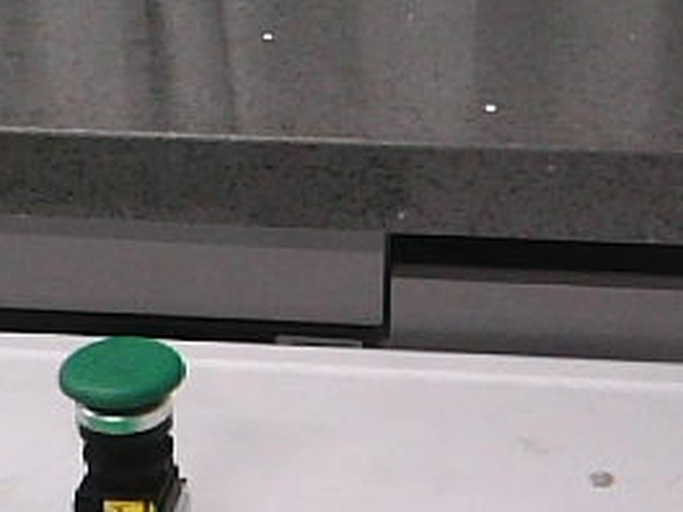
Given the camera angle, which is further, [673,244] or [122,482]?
[673,244]

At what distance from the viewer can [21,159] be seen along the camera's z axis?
1.735ft

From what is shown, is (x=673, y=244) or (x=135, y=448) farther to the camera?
(x=673, y=244)

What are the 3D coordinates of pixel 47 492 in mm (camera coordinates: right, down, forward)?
(-107, 86, 457)

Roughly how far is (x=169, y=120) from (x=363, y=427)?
0.155m

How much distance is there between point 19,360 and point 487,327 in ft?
0.670

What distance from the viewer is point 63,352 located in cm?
55.4

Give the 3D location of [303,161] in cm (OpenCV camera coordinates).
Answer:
(-1.5, -3.8, 51.7)

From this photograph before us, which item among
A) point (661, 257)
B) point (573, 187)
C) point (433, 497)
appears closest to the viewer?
point (433, 497)

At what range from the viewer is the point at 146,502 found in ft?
1.257

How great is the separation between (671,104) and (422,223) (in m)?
0.124

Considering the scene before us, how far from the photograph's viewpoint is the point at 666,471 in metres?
0.472

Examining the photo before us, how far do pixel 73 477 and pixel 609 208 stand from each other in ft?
0.764

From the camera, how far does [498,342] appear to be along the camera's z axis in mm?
560

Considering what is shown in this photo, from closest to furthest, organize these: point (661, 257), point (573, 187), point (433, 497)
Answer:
point (433, 497) → point (573, 187) → point (661, 257)

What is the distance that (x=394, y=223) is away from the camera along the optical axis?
0.523 metres

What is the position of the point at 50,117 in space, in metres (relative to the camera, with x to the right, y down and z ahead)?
(-0.124, -0.059, 0.541)

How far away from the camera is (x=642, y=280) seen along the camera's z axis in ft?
1.777

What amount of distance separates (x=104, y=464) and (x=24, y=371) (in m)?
0.172

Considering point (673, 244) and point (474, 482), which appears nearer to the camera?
point (474, 482)

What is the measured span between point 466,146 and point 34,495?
0.214 meters

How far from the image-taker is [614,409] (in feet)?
1.678

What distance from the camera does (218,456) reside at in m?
0.479
